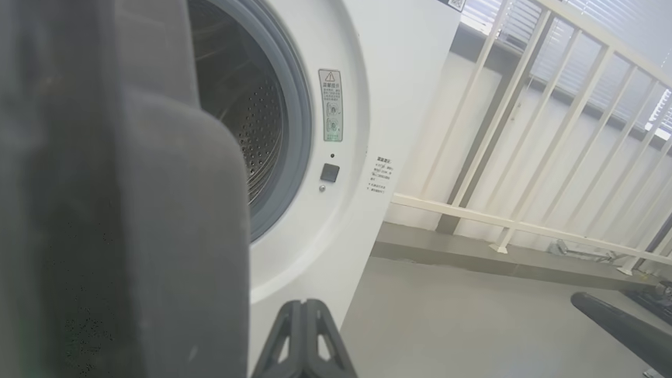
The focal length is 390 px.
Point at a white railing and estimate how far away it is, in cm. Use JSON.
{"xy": [621, 230], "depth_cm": 181.5}
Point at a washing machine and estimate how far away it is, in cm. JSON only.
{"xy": [322, 43], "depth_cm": 41.2}
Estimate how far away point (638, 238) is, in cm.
188.1
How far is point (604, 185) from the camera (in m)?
1.660
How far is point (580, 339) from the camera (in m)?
1.285
